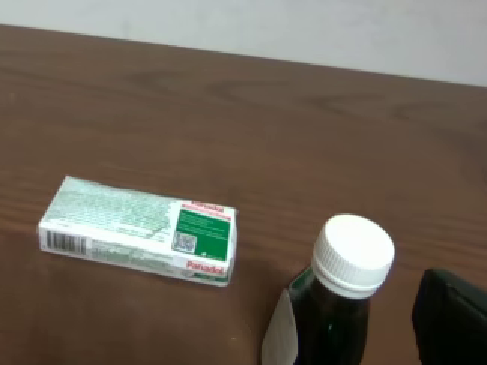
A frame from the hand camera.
the green-and-white box width - 49 mm
the white cap/the green-and-white box closer to camera - the white cap
object length the green-and-white box - 122 mm
